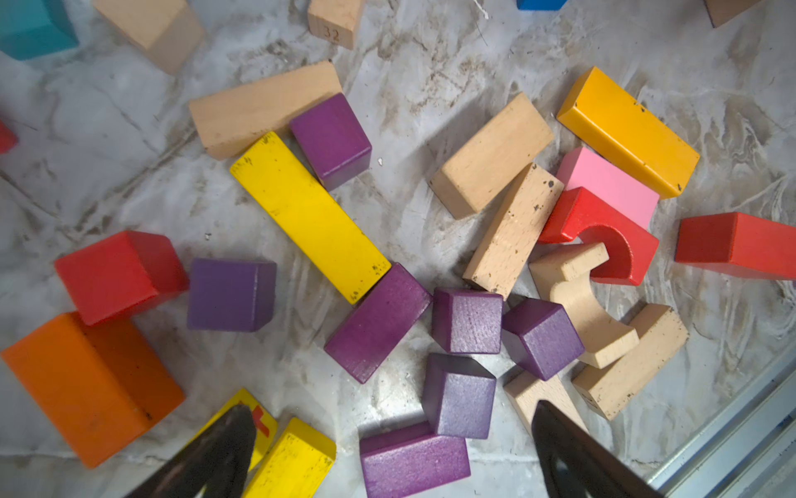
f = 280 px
Operator: Scanning the photo from top to bottom, do you reach the loose purple bricks before the long yellow bar?
Robot: No
Operator: Of the two sideways gaps around the red block at [116, 276], is the gap to the left border the smaller one?
Robot: Yes
Operator: To list the red block at [116, 276] after the long yellow bar when naming things across the image from one edge to the other, which edge, right or left, do you begin at?
Robot: Right
Operator: Would pushing the loose purple bricks away from the long yellow bar send it rightward in this image?
Robot: Yes
